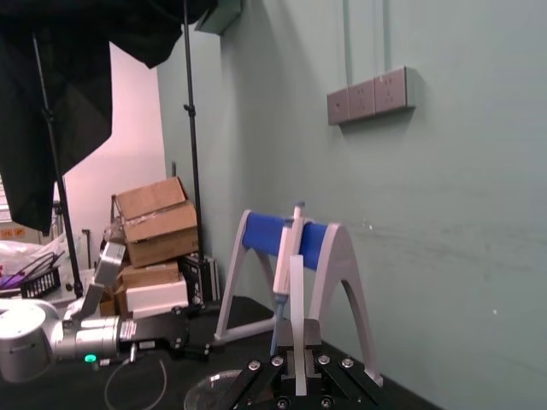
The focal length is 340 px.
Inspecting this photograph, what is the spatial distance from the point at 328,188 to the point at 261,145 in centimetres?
41.9

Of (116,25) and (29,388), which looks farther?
(116,25)

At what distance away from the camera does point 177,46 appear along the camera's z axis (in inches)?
83.64

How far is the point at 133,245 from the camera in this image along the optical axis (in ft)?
5.935

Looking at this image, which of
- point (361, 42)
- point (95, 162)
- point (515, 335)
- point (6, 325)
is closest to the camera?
point (6, 325)

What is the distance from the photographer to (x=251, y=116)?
138.7cm

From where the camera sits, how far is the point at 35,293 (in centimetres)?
117.8

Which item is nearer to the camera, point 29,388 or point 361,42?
point 29,388

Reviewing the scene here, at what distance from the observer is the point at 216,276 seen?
6.083 ft

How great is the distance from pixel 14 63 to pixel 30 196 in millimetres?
435

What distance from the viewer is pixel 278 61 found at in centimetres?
118.4

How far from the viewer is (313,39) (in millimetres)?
1018

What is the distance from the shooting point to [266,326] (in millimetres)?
748

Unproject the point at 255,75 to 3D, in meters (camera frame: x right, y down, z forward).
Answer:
(-0.086, -0.534, 1.326)

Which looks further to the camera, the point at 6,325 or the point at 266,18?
the point at 266,18

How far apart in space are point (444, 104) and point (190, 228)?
1508mm

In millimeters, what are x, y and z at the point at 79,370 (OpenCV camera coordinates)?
(-362, 294, 613)

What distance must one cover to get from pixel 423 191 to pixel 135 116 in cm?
231.3

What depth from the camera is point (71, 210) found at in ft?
7.695

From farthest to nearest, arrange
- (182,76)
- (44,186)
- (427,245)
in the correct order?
(182,76) > (44,186) > (427,245)

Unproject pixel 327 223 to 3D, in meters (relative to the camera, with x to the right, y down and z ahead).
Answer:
(0.158, 0.040, 1.049)

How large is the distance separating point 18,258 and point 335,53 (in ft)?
4.367

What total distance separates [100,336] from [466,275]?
683 millimetres
